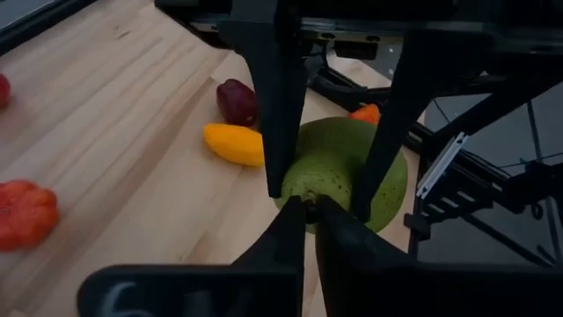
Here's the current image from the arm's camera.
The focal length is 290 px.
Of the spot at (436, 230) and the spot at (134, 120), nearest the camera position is the spot at (134, 120).
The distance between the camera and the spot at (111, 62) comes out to 0.474m.
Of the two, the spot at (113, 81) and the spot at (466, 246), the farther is the spot at (466, 246).
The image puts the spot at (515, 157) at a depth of 2.318m.
